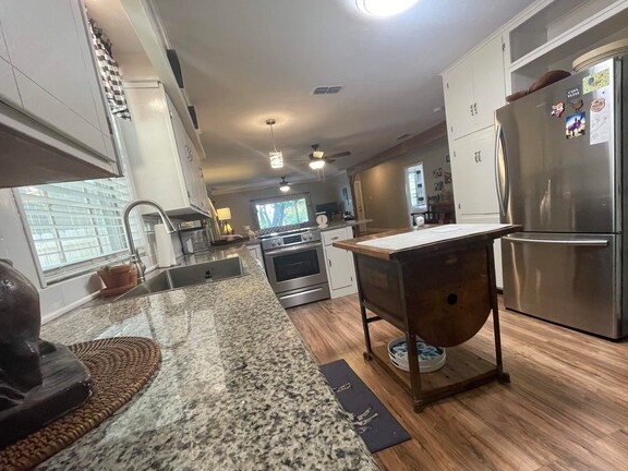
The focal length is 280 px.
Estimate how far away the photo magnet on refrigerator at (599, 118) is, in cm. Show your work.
Opposite edges: (599, 97), (599, 143)
Physical size ~ 27.4 cm
Size in pixels = 143 - 97 = 46 px
Distance from the camera = focal length * physical size / size in pixels = 280 * 27.4 / 46 = 166.8 cm
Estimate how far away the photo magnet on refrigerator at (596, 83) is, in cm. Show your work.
Opposite edges: (582, 85), (610, 76)
Physical size ~ 17.1 cm
Size in pixels = sqrt((610 - 582)**2 + (85 - 76)**2) = 29 px
Distance from the camera = focal length * physical size / size in pixels = 280 * 17.1 / 29 = 165.1 cm
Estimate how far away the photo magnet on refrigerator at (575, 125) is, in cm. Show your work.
Opposite edges: (575, 113), (575, 137)
Physical size ~ 15.3 cm
Size in pixels = 137 - 113 = 24 px
Distance from the camera = focal length * physical size / size in pixels = 280 * 15.3 / 24 = 178.5 cm
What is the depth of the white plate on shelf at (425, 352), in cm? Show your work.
Opposite edges: (387, 353), (446, 358)
Physical size ~ 36.7 cm
Size in pixels = sqrt((446 - 387)**2 + (358 - 353)**2) = 59 px
Distance from the camera = focal length * physical size / size in pixels = 280 * 36.7 / 59 = 174.2 cm
